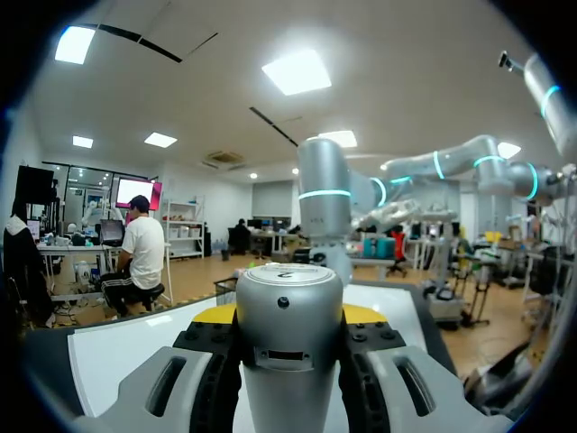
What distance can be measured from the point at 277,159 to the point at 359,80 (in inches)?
119.68

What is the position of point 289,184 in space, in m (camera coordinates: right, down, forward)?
(-0.101, -1.186, 5.757)

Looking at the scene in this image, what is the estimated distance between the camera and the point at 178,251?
428.7 centimetres

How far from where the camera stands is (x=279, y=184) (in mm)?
5857

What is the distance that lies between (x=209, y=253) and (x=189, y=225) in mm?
992

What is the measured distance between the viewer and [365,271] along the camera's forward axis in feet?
12.019

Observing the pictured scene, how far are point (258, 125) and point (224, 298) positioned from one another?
3075 millimetres

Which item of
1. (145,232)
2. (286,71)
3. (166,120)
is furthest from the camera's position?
(166,120)

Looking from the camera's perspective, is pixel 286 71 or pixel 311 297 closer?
pixel 311 297

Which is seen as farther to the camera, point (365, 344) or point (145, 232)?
point (145, 232)

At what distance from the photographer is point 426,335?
0.308 m

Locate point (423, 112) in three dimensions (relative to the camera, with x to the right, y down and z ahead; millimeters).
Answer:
(1835, -1568, 1888)

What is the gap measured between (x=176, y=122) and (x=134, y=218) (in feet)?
6.711

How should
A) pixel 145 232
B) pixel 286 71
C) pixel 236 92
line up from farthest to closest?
1. pixel 236 92
2. pixel 286 71
3. pixel 145 232

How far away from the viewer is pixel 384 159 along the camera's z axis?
147.48 inches

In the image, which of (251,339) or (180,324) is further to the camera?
(180,324)

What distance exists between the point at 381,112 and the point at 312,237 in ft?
9.015

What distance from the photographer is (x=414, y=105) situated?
181.1 cm

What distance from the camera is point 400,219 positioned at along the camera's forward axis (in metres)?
1.490

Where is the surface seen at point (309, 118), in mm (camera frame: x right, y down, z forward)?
(254, -1609, 2619)

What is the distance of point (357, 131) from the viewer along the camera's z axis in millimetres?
2880

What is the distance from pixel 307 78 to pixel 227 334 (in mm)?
2269

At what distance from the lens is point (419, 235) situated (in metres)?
4.271
